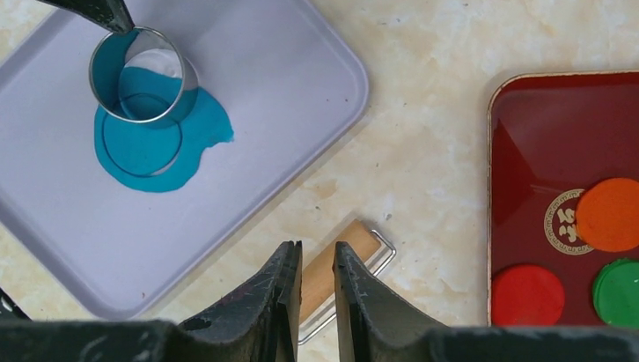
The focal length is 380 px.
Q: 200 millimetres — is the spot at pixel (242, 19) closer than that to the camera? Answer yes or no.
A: no
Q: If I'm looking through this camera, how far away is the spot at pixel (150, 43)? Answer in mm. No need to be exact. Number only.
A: 311
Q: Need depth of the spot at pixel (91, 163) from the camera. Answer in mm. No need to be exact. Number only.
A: 321
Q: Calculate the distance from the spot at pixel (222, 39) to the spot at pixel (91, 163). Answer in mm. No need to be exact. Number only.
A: 151
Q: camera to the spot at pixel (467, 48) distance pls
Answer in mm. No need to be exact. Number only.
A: 307
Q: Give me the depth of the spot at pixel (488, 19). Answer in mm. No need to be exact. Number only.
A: 305
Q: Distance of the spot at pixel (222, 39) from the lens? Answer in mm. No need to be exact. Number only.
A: 310
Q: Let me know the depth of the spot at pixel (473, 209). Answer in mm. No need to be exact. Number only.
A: 317
